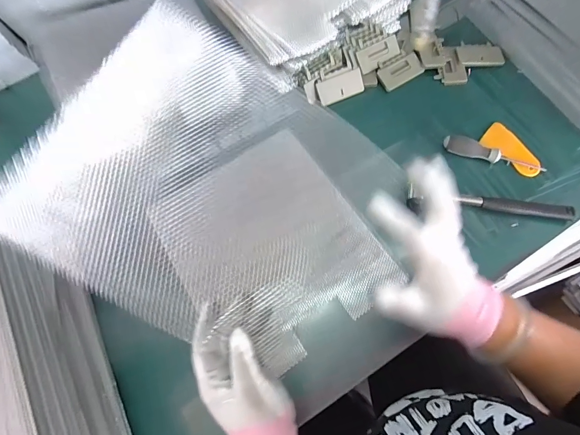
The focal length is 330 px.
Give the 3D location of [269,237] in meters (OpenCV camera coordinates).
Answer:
(-0.025, 0.028, 0.471)

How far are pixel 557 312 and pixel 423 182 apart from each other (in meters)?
0.981

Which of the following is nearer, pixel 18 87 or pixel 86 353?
pixel 86 353

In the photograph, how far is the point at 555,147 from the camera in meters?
0.572

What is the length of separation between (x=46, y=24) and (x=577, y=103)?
3.246ft

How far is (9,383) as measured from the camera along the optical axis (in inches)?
13.58

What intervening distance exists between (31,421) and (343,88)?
1.959 ft

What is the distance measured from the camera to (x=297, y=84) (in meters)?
0.603

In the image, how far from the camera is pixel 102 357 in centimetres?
46.5

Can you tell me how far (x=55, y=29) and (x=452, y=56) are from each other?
0.789m

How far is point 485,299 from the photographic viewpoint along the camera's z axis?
1.014 feet

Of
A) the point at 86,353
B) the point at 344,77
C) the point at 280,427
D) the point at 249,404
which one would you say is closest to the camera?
the point at 249,404

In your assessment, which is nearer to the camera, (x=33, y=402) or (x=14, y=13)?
(x=33, y=402)

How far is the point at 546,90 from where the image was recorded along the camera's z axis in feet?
1.767

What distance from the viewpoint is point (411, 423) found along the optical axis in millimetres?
311

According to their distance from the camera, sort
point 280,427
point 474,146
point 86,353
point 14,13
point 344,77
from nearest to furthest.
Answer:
point 280,427
point 86,353
point 474,146
point 344,77
point 14,13

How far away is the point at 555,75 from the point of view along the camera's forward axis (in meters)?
0.514

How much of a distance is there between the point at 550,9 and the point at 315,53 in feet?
1.224

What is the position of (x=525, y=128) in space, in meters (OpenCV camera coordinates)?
(0.465, -0.174, 0.610)

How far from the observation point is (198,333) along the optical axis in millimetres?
318

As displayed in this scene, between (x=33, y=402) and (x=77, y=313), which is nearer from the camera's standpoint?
(x=33, y=402)

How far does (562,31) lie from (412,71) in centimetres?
22.9

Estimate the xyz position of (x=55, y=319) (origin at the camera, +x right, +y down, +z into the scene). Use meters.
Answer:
(-0.285, 0.125, 0.438)
